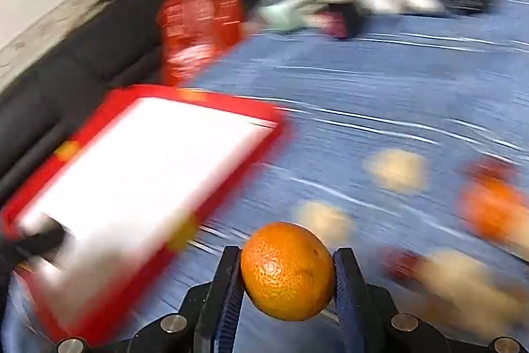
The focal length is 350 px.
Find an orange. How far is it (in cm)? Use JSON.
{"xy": [287, 267], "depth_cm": 10.1}
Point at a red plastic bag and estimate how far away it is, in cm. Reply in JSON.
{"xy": [202, 12], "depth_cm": 89.8}
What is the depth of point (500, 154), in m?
0.21
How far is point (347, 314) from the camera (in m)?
0.09
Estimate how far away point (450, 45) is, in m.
0.33
